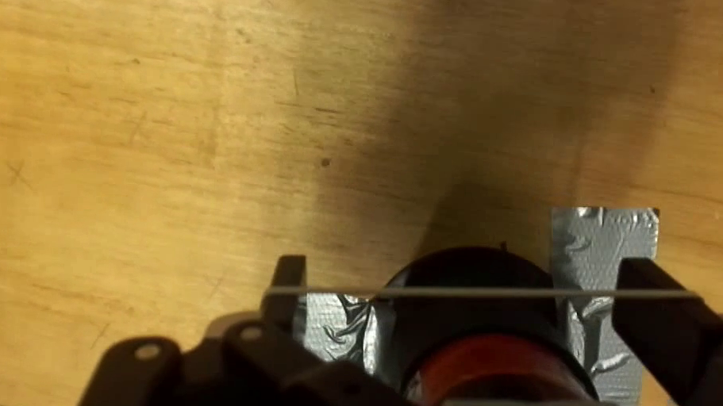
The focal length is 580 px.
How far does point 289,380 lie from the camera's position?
94mm

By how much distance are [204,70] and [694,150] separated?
224 mm

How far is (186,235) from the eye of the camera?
0.926ft

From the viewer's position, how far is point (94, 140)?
274 millimetres

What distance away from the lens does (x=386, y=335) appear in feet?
0.921

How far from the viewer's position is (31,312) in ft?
0.970

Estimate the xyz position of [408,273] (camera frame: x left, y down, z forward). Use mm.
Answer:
(-22, 34, 277)

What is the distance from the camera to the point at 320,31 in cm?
25.8

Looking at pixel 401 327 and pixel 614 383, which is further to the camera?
pixel 614 383

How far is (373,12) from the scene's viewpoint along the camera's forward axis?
0.838ft

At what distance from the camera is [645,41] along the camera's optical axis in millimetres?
254

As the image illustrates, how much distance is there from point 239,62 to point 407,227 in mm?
109

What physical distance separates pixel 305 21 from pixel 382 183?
8.1 cm

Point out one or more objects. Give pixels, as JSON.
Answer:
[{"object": "rubber band", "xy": [482, 292]}]

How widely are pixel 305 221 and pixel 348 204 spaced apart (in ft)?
0.073

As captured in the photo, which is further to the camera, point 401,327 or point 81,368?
point 81,368

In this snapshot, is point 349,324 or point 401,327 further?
point 349,324

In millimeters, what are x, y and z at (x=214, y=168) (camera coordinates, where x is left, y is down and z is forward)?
(70, -16, 274)
